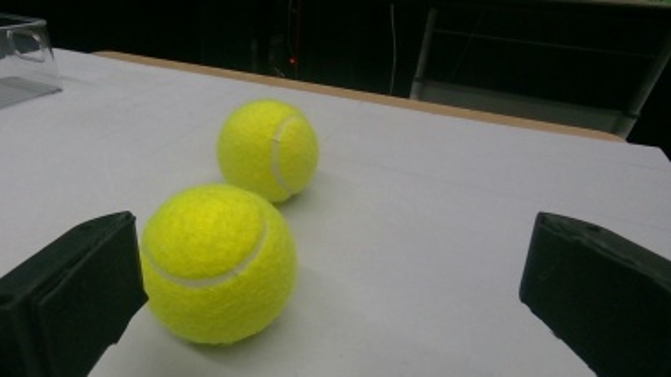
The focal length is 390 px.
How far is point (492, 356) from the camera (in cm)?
17.2
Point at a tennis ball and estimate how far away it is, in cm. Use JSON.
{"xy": [219, 251], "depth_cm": 13.5}
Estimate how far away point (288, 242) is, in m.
0.157
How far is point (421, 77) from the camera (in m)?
1.512
